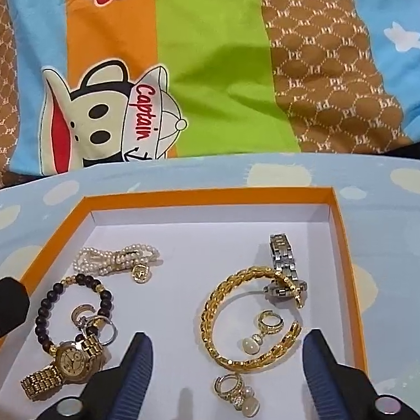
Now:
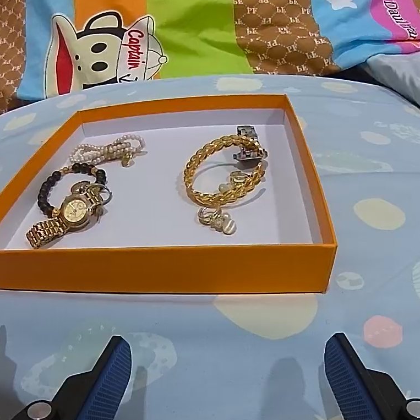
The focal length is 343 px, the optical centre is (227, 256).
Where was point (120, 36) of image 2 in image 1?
[126, 93]
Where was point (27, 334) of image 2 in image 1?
out of view
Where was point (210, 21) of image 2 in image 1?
[241, 71]
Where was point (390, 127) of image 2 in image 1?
out of view
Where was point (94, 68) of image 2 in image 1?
[94, 140]
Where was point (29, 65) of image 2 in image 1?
[23, 129]
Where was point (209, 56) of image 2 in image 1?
[241, 121]
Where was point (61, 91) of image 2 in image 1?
[58, 168]
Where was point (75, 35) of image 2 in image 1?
[68, 95]
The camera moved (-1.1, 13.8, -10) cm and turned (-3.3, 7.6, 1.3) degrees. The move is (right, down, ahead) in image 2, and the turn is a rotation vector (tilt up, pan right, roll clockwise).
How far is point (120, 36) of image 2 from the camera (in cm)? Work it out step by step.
Same point in image 1: (126, 93)
Lens distortion: too large to triangulate
Estimated depth: about 48.0 cm
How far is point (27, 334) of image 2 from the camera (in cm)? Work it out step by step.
Same point in image 1: out of view, so can't triangulate
Estimated depth: about 15.3 cm
